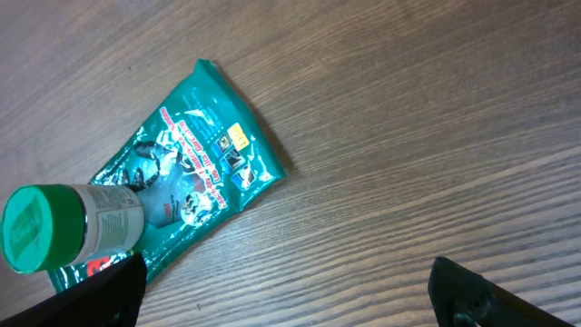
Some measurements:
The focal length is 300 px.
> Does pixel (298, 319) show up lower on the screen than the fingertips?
Yes.
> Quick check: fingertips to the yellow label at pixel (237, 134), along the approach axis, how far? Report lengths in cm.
Roughly 16 cm.
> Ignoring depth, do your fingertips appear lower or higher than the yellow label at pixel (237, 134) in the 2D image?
The fingertips are lower in the 2D image.
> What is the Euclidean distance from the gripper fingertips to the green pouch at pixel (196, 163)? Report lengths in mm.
I'd put it at 185 mm.
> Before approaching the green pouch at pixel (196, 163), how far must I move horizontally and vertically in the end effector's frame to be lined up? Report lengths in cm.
The gripper should go 8 cm to the left and 4 cm down.
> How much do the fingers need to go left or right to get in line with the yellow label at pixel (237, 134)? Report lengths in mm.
Around 42 mm to the left.
